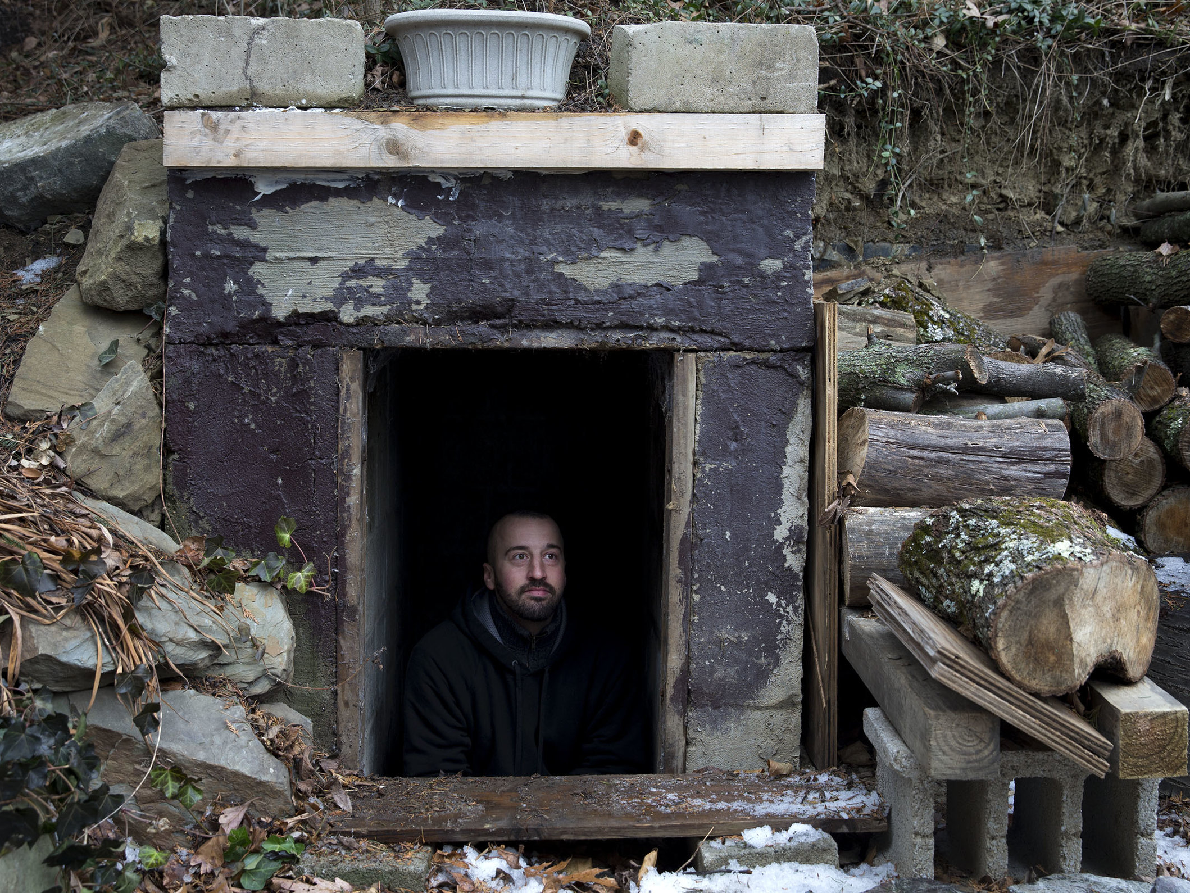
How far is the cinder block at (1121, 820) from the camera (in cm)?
307.4
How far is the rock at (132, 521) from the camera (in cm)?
335.0
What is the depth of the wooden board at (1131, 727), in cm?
262.5
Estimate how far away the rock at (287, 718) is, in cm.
357.0
